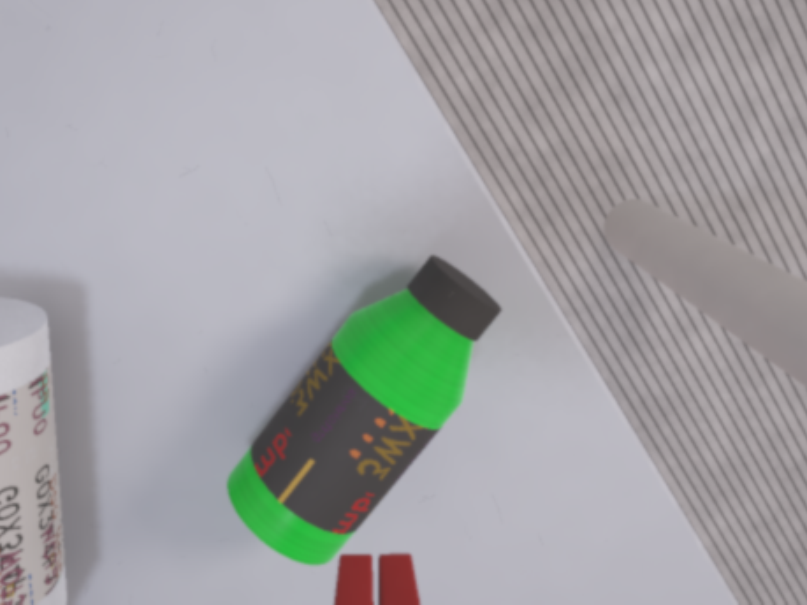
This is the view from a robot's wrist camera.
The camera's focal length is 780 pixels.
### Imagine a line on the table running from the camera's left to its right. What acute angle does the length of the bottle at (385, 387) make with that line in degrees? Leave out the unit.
53

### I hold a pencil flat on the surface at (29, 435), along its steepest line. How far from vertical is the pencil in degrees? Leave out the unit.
22

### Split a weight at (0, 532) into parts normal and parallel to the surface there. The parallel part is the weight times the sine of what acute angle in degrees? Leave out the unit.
43

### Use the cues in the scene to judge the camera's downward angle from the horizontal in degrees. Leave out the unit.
71

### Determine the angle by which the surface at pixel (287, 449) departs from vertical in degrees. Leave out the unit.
42

